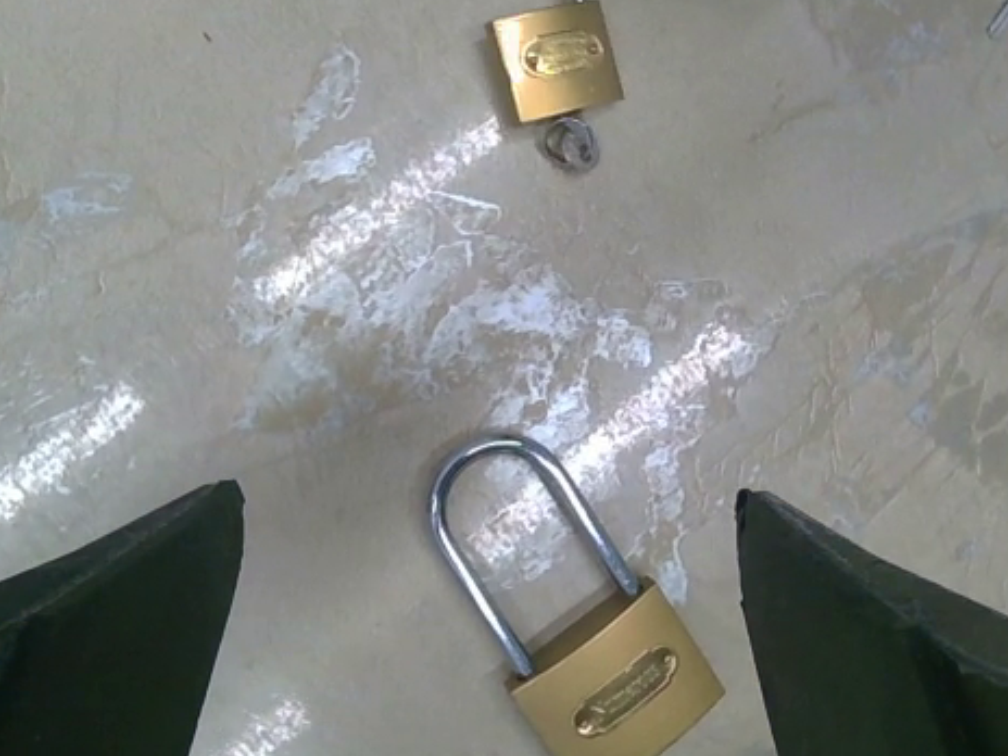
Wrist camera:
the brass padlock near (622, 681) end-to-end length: 0.11 m.
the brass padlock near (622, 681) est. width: 0.04 m.
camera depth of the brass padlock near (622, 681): 0.26 m.
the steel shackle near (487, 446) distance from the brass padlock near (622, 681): 0.08 m.
